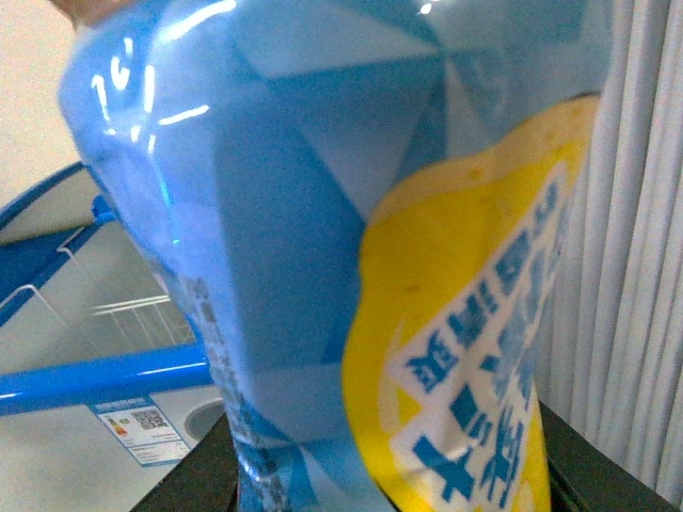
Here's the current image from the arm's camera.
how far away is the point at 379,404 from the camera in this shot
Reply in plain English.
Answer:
I'd say 63 mm.
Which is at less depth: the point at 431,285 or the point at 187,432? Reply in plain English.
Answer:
The point at 431,285 is closer to the camera.
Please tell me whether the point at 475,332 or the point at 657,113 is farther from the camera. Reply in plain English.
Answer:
I think the point at 657,113.
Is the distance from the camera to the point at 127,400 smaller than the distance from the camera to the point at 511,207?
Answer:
No.
